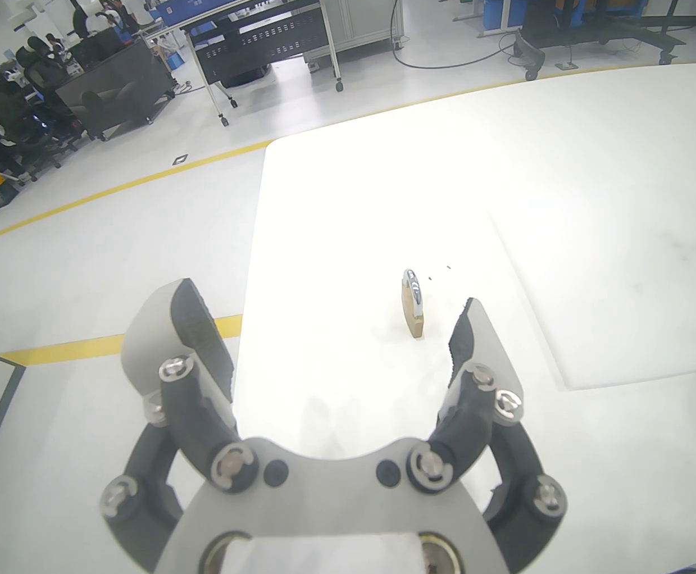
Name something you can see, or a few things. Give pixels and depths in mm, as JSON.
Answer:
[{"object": "padlock", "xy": [414, 304], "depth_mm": 210}]

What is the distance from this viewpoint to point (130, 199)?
2052 millimetres

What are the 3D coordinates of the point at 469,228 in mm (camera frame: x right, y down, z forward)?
(135, -64, 300)

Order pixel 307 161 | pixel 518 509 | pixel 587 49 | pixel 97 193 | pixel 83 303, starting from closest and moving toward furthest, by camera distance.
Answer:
pixel 518 509
pixel 307 161
pixel 83 303
pixel 587 49
pixel 97 193

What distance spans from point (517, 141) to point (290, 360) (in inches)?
16.12

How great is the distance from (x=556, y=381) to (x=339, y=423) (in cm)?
17.5

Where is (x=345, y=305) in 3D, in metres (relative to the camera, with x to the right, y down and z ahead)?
(-0.003, 0.019, 0.278)

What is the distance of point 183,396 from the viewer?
78mm

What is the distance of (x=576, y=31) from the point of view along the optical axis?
161.1 cm

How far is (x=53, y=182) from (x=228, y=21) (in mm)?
2766

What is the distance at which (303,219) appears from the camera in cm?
35.9

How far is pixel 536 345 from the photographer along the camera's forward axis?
0.22 meters

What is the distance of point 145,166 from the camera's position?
2.31m

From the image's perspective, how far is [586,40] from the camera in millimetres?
1642

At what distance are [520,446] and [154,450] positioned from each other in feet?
0.36

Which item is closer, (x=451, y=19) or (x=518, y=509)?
(x=518, y=509)

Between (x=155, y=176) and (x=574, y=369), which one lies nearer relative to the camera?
(x=574, y=369)

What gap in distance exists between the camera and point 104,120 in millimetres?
2894
